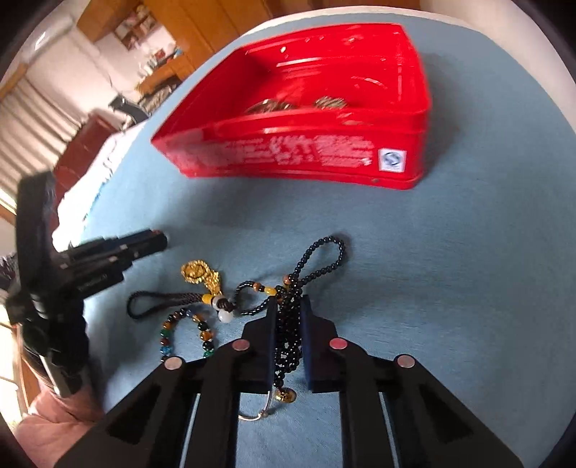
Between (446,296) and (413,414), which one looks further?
(446,296)

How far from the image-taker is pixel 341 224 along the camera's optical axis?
14.9 centimetres

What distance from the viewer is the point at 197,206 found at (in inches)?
8.18

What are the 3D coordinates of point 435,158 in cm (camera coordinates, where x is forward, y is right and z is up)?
(14.1, 12.1, 7.1)

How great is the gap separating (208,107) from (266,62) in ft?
0.43

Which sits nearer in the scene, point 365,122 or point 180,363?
point 180,363

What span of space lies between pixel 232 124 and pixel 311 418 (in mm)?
199

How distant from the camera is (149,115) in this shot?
5.294 ft

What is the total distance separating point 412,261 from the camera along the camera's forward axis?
0.403 ft

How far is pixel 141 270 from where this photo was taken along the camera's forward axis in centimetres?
20.5

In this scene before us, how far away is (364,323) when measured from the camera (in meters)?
0.12

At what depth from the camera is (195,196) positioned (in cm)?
21.5

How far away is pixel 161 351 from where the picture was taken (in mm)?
151

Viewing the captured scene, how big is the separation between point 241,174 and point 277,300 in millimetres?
132

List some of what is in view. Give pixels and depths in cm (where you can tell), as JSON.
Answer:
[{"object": "black cord", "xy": [158, 302]}, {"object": "gold pendant", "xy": [198, 271], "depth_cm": 17.1}, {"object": "red box", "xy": [288, 151], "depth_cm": 14.7}, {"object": "black bead necklace", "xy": [288, 338]}, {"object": "multicoloured bead bracelet", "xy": [169, 335]}]

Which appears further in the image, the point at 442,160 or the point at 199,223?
the point at 199,223

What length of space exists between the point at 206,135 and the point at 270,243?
100 millimetres

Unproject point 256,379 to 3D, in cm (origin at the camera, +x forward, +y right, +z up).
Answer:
(6.1, -1.0, -4.3)
